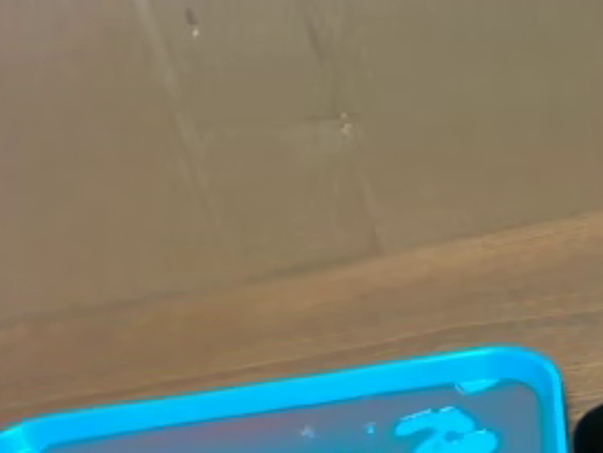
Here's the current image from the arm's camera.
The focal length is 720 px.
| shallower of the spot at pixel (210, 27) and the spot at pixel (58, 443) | the spot at pixel (58, 443) |
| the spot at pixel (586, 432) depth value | 31 cm |
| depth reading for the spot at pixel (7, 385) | 67 cm |
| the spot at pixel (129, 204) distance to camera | 72 cm |
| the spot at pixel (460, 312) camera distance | 51 cm |
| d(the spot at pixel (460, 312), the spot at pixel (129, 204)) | 36 cm |
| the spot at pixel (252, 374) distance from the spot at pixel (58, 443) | 14 cm |
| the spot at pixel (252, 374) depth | 54 cm |
